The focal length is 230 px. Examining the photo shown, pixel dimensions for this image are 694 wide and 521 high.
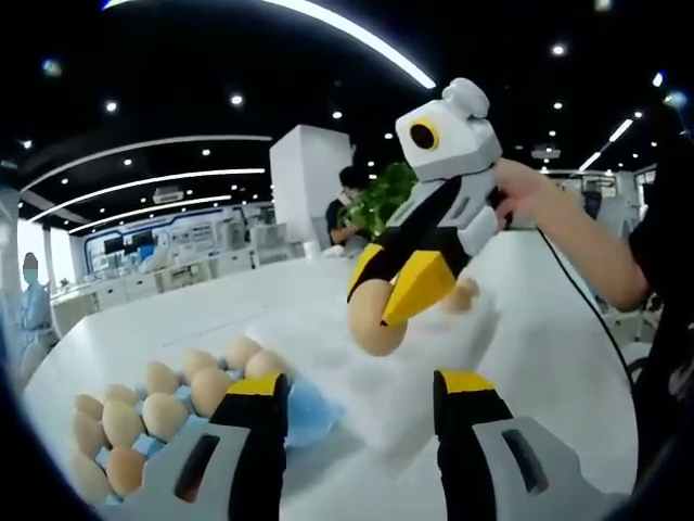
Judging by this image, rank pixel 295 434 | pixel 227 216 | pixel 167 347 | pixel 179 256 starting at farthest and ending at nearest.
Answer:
1. pixel 227 216
2. pixel 179 256
3. pixel 167 347
4. pixel 295 434

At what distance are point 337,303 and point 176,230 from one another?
6.385 meters

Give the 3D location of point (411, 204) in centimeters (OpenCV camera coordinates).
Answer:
(5.0, -5.4, 19.5)

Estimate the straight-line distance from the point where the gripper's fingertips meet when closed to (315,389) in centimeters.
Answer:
6.1

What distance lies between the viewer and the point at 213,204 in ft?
16.792

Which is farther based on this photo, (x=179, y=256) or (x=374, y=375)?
(x=179, y=256)

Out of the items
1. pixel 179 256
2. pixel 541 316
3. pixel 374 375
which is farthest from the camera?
pixel 179 256

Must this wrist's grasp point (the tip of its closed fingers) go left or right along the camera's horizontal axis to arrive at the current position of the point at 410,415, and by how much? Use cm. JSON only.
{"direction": "right", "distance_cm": 4.1}

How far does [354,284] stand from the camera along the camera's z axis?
17.1cm

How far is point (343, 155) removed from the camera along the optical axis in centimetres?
371.9

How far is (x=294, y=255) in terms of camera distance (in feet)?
10.330

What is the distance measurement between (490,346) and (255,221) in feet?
20.411

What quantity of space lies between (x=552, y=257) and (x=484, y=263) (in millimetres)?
266

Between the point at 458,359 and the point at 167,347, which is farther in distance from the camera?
the point at 167,347

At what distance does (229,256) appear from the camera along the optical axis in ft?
8.023

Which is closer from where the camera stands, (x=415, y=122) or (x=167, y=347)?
(x=415, y=122)

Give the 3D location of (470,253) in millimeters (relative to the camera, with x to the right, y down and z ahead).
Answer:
(73, -8, 133)

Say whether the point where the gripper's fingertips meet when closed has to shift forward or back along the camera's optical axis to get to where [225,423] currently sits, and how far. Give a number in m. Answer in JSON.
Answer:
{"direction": "back", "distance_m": 0.069}

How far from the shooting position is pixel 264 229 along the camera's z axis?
2861mm

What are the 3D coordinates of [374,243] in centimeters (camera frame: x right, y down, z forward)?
(1.6, -1.8, 18.4)

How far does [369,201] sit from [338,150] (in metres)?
3.425

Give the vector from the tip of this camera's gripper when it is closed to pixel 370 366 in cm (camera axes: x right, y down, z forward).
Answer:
(1.6, 3.6, 6.0)

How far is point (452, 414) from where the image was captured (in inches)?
2.76

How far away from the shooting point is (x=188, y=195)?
467.4 cm

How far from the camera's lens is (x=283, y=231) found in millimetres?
3050

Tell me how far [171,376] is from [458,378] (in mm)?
225

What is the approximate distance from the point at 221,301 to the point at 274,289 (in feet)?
0.507
